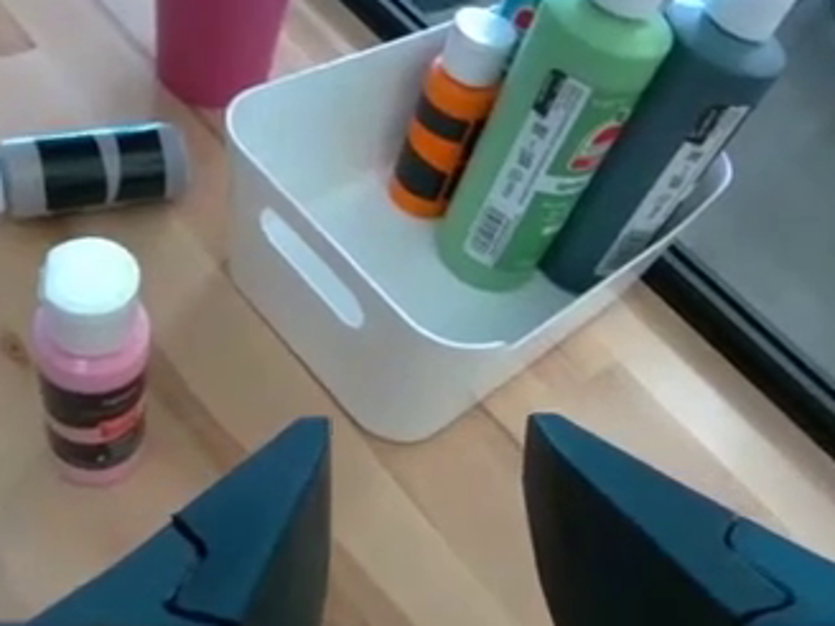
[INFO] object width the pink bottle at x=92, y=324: 3 cm
